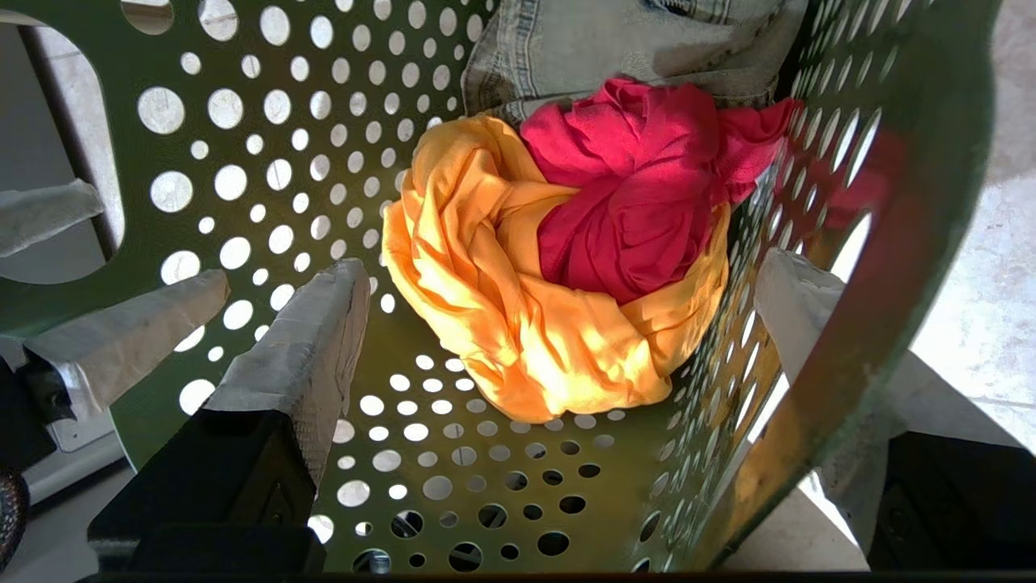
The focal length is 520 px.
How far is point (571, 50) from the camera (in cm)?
34.7
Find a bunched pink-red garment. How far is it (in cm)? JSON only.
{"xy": [639, 194], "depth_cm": 29.0}
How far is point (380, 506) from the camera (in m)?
0.311
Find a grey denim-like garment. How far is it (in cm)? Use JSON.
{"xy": [583, 40], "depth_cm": 33.9}
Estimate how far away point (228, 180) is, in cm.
27.7
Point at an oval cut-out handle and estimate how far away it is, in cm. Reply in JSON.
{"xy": [65, 161], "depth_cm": 76.7}
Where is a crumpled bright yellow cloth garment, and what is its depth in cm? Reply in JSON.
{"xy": [503, 324], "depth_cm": 33.3}
